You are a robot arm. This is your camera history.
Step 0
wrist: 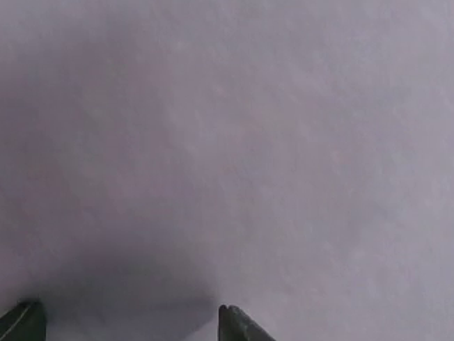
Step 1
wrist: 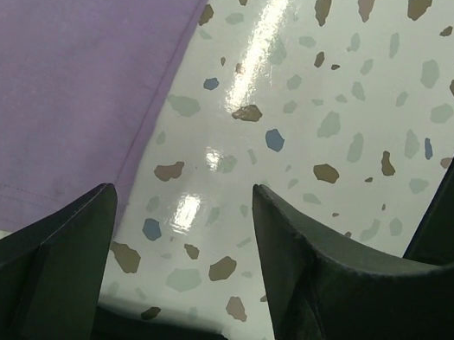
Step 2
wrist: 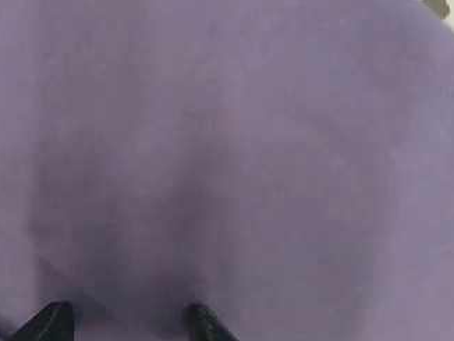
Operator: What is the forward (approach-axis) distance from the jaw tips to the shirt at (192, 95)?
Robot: 1.2 inches
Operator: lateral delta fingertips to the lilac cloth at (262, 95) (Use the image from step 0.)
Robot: 1.3 inches to the right
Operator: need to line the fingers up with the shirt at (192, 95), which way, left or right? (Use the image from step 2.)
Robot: right
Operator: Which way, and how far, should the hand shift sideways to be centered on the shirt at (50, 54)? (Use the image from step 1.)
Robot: 3.1 inches to the left
